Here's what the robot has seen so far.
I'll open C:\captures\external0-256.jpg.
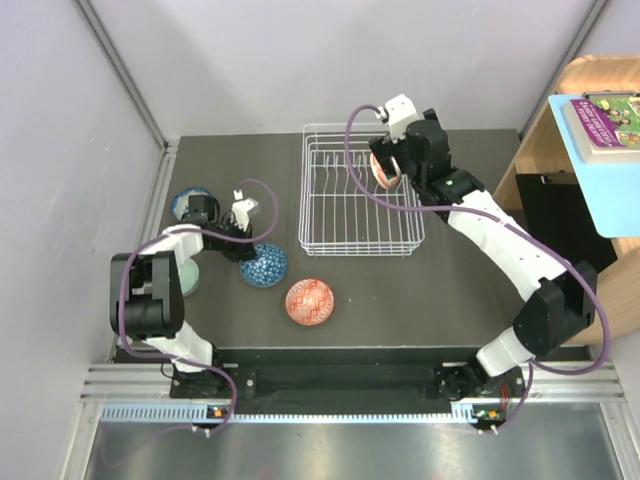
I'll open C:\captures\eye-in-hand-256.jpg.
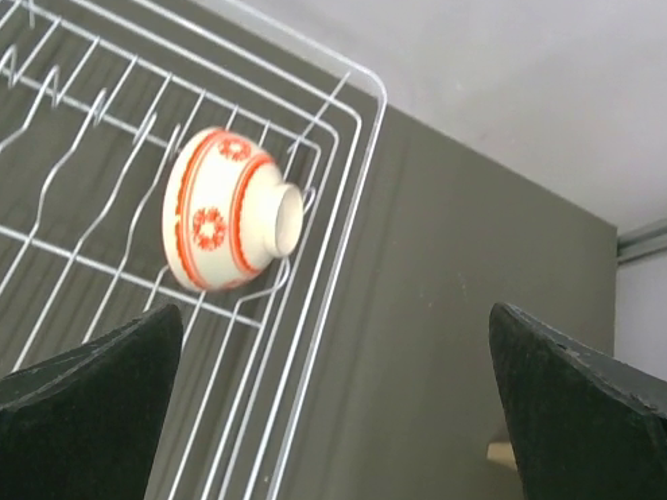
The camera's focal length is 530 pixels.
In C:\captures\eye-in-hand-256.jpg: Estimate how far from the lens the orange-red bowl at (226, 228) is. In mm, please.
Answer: 324 mm
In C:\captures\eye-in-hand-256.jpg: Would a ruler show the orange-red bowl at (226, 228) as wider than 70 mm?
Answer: yes
